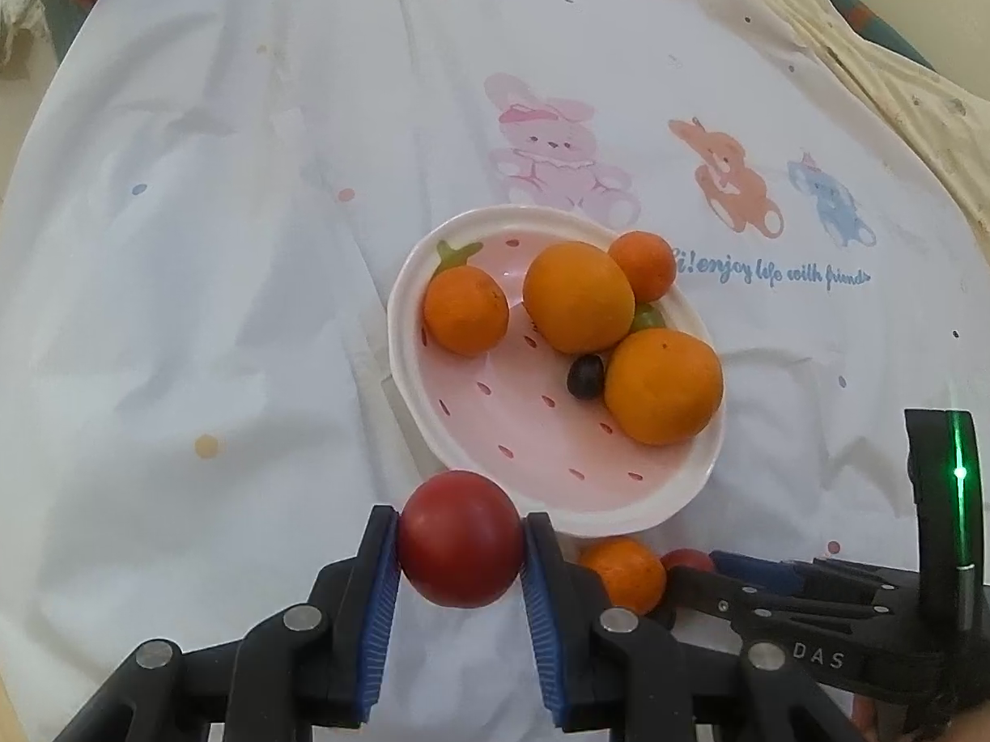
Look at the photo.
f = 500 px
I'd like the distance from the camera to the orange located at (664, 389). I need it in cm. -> I'd estimate 22.9 centimetres.
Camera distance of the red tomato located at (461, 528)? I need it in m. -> Roughly 0.103 metres from the viewpoint.
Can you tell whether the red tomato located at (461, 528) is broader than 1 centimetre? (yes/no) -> Yes
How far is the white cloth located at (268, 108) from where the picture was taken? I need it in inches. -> Looks like 11.1 inches.
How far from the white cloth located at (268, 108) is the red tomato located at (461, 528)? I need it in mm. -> Somewhere around 318 millimetres.
